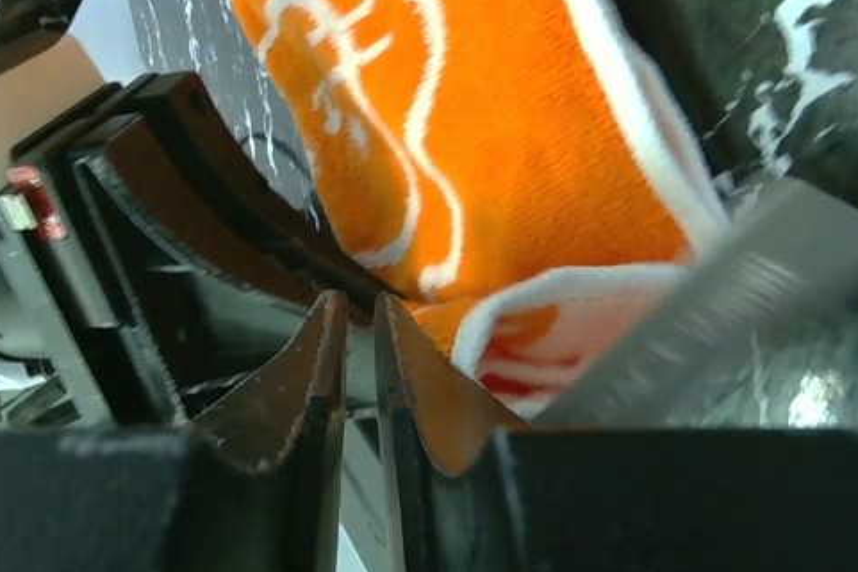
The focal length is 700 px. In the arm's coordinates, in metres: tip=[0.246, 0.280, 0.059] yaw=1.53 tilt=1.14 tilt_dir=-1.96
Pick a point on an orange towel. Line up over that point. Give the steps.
Orange towel: at (509, 164)
Where the gripper would land: (490, 265)
Error right in the image ≈ 0.000 m
Error up in the image ≈ 0.026 m
Image right, in the arm's axes = (cos(yaw), sin(yaw)) = (cos(1.53), sin(1.53)) = (0.041, 0.999)
Image up, in the arm's axes = (-sin(yaw), cos(yaw)) = (-0.999, 0.041)
Move = error right × image right + error up × image up = 0.000 × (0.041, 0.999) + 0.026 × (-0.999, 0.041) = (-0.026, 0.001) m
New position = tip + move = (0.246, 0.280) + (-0.026, 0.001) = (0.220, 0.281) m
Distance to move = √((-0.026)² + 0.001²) = 0.026 m
Already lined up (within 0.02 m)? 0.026 ≥ 0.02, so no
